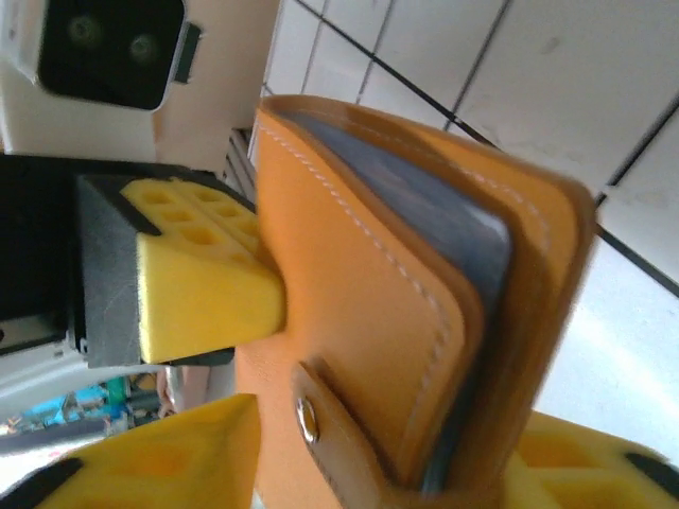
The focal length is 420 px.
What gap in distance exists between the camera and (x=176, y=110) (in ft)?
1.850

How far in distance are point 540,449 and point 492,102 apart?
19.2cm

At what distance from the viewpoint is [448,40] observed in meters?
0.244

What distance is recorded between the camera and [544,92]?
193 millimetres

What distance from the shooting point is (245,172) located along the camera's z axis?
1.838 ft

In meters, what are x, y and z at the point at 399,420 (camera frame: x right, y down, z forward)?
(0.009, 0.025, 0.065)

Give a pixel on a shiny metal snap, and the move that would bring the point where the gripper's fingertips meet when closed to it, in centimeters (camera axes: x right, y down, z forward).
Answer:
[308, 420], offset (-0.8, -0.1, -0.7)

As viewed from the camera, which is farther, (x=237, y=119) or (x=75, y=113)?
(x=237, y=119)

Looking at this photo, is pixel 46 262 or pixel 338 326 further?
pixel 46 262

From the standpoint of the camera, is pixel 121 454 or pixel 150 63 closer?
pixel 121 454

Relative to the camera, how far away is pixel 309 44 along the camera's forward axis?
0.395 m

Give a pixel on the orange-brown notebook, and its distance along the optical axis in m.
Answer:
(361,319), 0.072 m

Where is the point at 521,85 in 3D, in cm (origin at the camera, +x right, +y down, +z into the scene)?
(8.9, -8.5, 20.3)

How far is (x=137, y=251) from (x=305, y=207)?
1.91 inches

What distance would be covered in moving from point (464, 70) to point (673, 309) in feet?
0.518

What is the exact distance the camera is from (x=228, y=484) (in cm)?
7.5

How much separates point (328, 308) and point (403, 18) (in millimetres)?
262

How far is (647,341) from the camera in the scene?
16.0 cm

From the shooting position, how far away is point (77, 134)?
14.1cm
